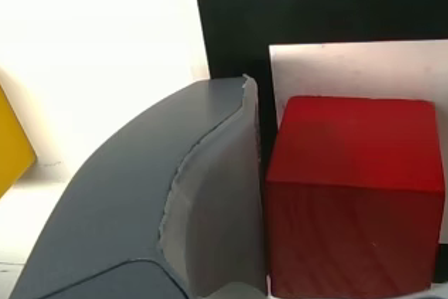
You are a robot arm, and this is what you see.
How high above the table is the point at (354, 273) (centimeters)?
4.5 cm.
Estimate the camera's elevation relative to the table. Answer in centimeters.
13.8 cm.
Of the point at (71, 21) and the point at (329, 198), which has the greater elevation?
The point at (329, 198).
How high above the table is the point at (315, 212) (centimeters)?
4.3 cm.
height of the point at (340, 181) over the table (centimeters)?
4.0 cm.
